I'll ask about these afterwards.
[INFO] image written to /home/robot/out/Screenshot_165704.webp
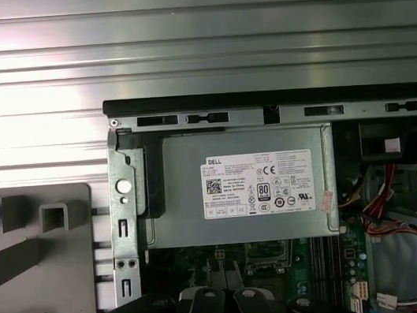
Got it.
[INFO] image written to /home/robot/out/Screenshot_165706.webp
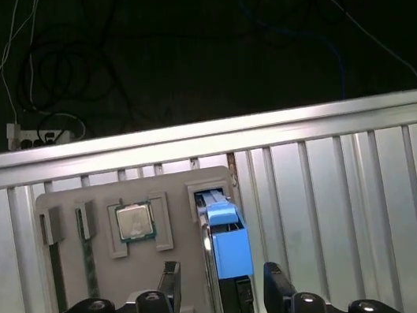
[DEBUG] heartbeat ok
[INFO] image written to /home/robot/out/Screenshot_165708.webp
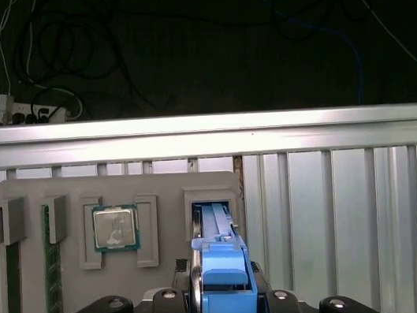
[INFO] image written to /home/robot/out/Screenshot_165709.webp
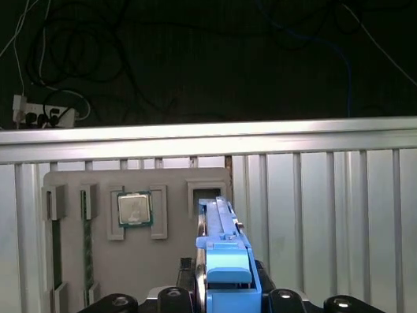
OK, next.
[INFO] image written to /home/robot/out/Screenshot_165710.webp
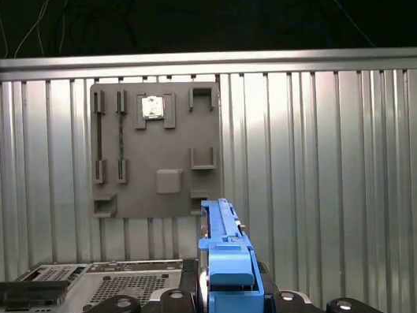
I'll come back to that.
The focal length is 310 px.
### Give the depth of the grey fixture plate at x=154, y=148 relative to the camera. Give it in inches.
19.8 inches

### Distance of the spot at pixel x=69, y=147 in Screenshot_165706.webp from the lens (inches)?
13.0 inches

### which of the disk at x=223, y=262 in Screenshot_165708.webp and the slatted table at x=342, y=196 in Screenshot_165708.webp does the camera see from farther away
the slatted table

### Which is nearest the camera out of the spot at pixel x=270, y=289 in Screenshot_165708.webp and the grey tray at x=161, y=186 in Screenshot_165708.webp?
the spot at pixel x=270, y=289 in Screenshot_165708.webp

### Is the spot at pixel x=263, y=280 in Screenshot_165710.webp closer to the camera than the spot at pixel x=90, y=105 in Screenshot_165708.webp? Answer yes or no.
yes

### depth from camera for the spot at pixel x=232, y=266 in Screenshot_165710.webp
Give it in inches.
4.8 inches

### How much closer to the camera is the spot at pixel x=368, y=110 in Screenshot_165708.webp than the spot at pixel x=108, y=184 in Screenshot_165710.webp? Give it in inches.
8.4 inches

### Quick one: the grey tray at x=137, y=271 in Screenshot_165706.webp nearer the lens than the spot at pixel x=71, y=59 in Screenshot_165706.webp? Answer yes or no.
yes

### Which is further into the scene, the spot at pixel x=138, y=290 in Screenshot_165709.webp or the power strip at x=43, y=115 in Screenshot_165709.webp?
the power strip at x=43, y=115 in Screenshot_165709.webp

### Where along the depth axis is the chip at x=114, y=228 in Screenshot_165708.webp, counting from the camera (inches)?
10.0 inches

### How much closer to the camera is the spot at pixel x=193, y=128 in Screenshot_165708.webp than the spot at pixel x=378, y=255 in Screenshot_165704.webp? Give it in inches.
3.9 inches

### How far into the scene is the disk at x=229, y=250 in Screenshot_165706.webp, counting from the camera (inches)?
7.1 inches

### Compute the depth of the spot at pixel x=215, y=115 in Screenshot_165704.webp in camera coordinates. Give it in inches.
8.2 inches

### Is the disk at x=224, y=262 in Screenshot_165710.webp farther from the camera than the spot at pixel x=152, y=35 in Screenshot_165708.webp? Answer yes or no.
no

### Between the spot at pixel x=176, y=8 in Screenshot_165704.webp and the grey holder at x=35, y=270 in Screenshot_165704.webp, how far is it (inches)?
14.0 inches

